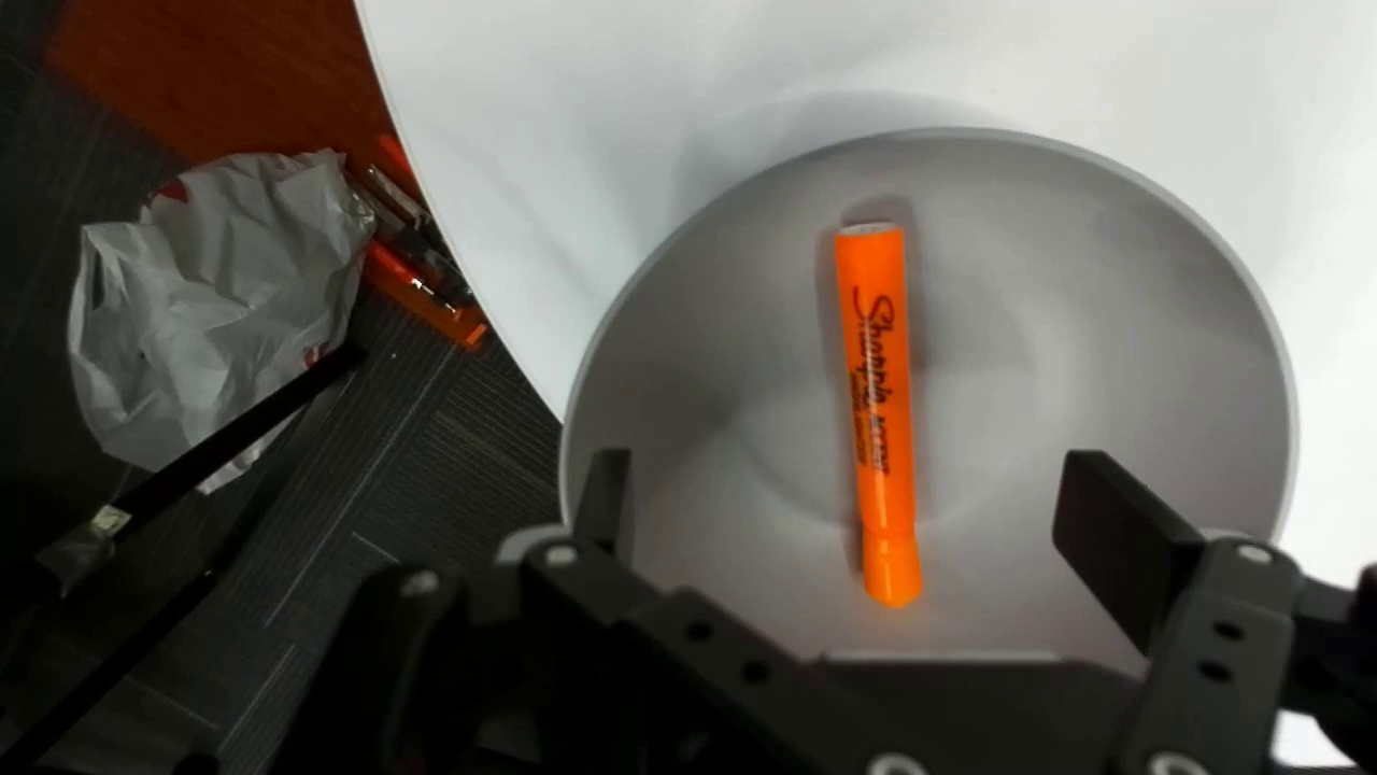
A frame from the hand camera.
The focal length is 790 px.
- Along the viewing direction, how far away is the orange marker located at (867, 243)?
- 20.7 centimeters
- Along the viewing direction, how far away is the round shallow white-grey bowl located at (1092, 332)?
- 22.5 centimeters
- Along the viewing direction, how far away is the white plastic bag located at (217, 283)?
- 76.0 centimeters
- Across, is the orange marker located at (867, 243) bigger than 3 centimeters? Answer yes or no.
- No
